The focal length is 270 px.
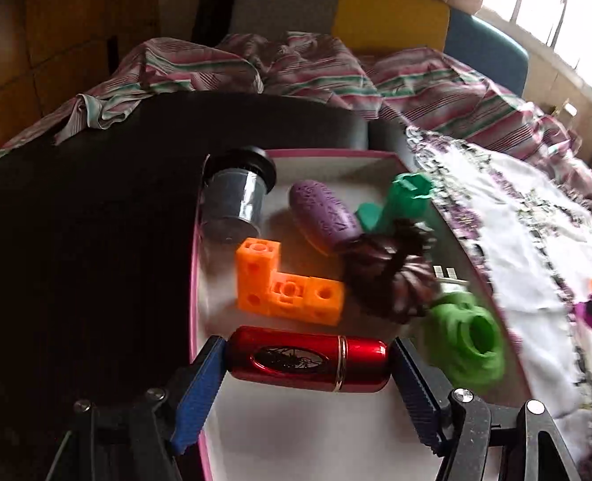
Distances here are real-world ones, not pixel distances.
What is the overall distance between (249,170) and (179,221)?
0.083m

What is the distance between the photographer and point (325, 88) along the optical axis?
1.776ft

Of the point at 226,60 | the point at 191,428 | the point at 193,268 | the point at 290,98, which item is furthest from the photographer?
the point at 226,60

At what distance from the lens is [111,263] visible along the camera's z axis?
189 millimetres

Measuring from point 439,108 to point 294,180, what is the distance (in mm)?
530

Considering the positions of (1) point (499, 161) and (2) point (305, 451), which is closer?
(2) point (305, 451)

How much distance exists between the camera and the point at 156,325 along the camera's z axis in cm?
16.1

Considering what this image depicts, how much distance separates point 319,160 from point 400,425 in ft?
0.748

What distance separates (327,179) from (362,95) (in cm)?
40.4

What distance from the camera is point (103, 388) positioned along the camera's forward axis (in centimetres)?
12.5

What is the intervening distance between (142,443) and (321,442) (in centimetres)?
10.5

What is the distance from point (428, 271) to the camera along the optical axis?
0.159m

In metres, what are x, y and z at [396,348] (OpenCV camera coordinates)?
(0.042, 0.045, 0.102)

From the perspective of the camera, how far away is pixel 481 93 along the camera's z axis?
19.82 inches

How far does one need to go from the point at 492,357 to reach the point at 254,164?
0.200m

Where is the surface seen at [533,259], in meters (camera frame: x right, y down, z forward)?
(0.293, 0.015, 0.243)

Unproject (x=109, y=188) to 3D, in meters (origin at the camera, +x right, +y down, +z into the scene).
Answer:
(-0.209, -0.063, 0.251)

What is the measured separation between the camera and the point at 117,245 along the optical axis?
20.1 centimetres

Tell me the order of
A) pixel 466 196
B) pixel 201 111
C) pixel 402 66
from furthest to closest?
pixel 402 66, pixel 201 111, pixel 466 196

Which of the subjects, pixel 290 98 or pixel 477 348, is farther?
pixel 290 98

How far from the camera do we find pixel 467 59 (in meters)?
0.663

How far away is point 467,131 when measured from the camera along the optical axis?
1.736ft

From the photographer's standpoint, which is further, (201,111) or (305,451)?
(201,111)
